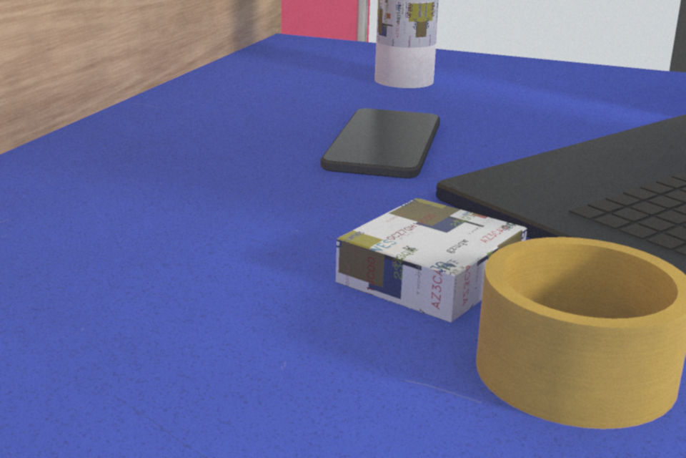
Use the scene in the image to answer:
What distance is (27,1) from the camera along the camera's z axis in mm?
699

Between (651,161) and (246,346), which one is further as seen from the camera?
(651,161)

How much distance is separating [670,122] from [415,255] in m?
0.402

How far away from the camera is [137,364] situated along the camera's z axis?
0.425 metres

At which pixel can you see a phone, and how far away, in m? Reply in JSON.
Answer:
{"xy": [382, 144], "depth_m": 0.718}

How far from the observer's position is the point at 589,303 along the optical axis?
45.6 centimetres

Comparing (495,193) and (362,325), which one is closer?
(362,325)

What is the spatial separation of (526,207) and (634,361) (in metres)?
0.224

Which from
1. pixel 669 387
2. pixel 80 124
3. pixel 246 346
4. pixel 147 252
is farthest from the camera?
pixel 80 124

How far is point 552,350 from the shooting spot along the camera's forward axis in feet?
1.248

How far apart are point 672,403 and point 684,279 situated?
0.055m

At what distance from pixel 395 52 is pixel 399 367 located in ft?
1.748

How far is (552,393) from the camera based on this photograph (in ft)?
1.270

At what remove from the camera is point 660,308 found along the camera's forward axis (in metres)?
0.425

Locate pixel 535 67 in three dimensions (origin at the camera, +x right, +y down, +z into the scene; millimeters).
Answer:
(211, -177, 1017)

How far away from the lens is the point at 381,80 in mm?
927

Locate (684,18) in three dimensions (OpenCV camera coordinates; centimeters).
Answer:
(94.1, -57.7, 255.0)

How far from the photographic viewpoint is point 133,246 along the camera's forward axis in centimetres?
54.7
